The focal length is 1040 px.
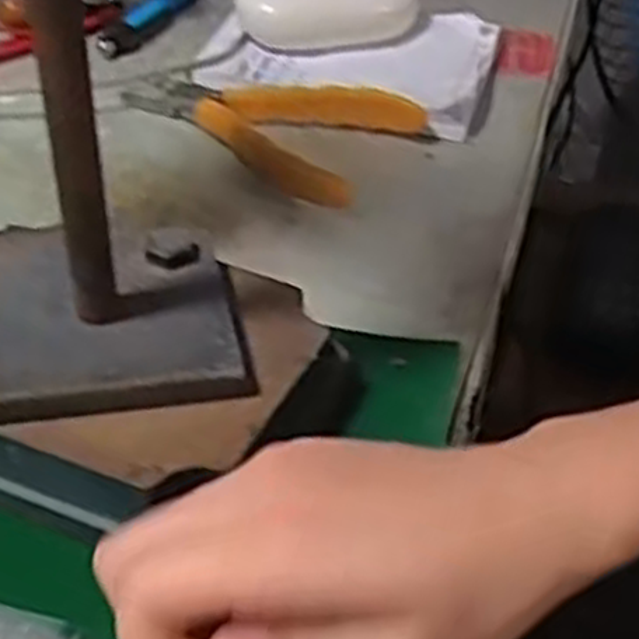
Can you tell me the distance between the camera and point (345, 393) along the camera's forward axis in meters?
0.38

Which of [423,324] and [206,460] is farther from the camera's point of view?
[423,324]

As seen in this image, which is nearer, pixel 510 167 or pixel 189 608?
pixel 189 608

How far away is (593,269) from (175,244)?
73.0cm

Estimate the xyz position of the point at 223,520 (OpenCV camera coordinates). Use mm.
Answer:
(-24, 50, 256)

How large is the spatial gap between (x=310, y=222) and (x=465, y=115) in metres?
0.11

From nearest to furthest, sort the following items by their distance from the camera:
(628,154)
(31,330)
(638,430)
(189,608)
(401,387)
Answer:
(189,608), (638,430), (31,330), (401,387), (628,154)

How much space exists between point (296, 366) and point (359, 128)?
0.21 metres

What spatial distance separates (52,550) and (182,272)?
10.3cm

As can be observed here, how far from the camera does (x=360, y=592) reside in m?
0.24

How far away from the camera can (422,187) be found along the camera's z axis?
49.5cm

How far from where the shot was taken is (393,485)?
0.26 meters

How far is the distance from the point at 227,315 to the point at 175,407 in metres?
0.04

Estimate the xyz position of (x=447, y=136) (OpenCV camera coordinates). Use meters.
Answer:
(0.062, -0.086, 0.522)

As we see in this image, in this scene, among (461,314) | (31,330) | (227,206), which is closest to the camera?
(31,330)

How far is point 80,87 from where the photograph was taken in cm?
29.6

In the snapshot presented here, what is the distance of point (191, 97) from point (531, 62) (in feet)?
0.63

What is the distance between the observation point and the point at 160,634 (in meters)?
0.25

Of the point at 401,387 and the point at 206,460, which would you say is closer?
the point at 206,460

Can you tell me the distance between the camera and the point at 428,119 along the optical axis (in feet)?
1.71

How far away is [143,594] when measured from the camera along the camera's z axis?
252 millimetres

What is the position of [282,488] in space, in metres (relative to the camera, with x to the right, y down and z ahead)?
(-0.010, 0.043, 0.263)

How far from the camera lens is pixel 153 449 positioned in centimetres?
31.3
